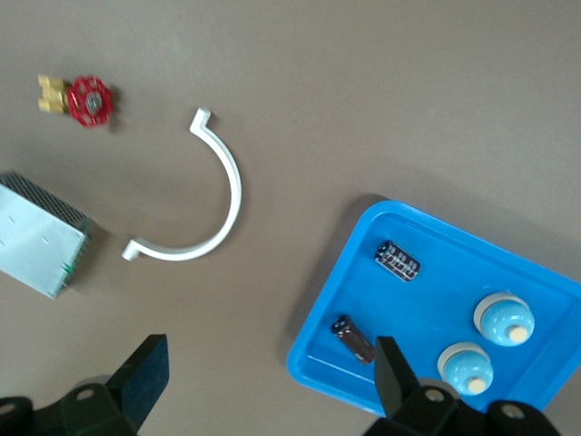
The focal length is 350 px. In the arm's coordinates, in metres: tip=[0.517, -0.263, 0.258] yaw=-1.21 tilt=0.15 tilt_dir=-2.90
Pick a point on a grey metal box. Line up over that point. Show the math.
Grey metal box: pixel (39, 236)
Spot straight below the gripper: (288, 221)
Gap right in the image: about -0.281 m
Gap up in the image: about -0.006 m
Image right, in the arm's axes = (cos(yaw), sin(yaw)) = (cos(-1.21), sin(-1.21)) = (0.353, -0.936)
Image up, in the arm's axes = (-sin(yaw), cos(yaw)) = (0.936, 0.353)
Move = gap right * image right + gap up * image up = -0.281 * (0.353, -0.936) + (-0.006) * (0.936, 0.353) = (-0.105, 0.261) m
New position = tip + move = (0.517, -0.263) + (-0.105, 0.261) = (0.412, -0.002) m
Length of the move = sqrt((-0.105)^2 + 0.261^2) = 0.281 m
Already lined up (within 0.02 m)? 0.281 >= 0.02, so no
